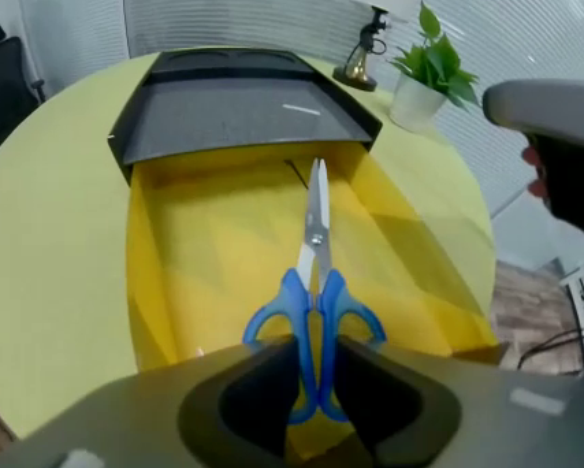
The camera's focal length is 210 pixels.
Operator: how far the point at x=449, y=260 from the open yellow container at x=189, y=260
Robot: 19.3 centimeters
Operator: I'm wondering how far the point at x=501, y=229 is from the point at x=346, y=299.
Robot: Best guess: 167.7 centimeters.
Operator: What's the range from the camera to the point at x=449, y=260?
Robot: I'd say 13.1 centimeters.
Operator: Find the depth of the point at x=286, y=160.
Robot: Estimated at 21.3 centimeters.
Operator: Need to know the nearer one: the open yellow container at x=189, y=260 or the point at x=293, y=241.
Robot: The open yellow container at x=189, y=260 is closest.
